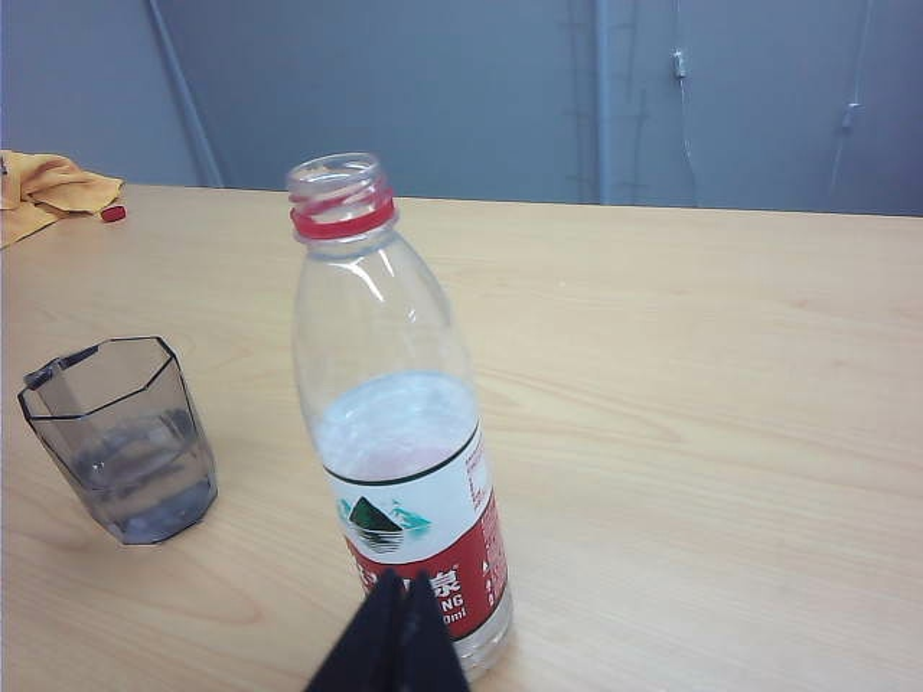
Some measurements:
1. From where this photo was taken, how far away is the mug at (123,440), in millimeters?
about 345 mm
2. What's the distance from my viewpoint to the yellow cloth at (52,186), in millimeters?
about 992 mm
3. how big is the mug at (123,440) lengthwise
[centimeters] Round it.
about 12 cm
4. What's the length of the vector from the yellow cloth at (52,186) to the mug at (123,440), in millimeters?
about 837 mm
